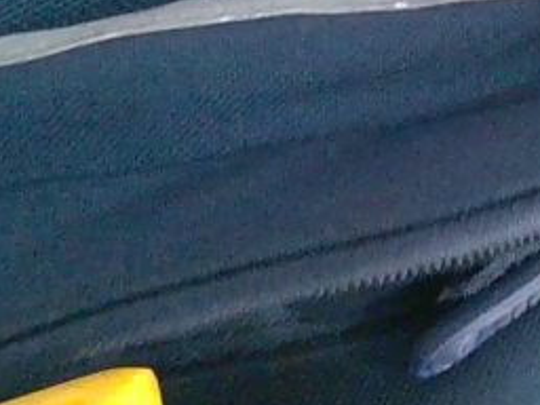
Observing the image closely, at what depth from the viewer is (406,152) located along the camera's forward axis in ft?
0.443

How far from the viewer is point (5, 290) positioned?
0.127m

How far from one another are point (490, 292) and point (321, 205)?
3.3cm

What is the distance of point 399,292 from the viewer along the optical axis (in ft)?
0.451

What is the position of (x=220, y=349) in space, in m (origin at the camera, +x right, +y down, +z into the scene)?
(-0.007, 0.022, 0.134)

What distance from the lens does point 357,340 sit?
5.50 inches

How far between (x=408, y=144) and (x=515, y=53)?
0.024 meters

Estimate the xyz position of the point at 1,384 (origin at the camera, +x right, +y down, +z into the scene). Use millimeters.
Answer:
(-36, 25, 123)

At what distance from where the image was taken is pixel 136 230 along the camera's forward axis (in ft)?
0.425

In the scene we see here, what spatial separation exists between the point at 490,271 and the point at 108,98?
0.224 ft

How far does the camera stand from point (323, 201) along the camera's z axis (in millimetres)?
130

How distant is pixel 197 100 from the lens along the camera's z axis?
0.451 ft

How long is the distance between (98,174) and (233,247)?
0.98 inches

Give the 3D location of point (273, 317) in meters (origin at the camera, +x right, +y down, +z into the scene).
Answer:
(0.001, 0.018, 0.134)

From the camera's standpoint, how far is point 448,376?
0.139m

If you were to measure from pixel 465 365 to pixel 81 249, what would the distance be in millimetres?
65

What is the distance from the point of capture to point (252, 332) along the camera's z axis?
0.439ft

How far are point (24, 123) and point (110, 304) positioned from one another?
32mm
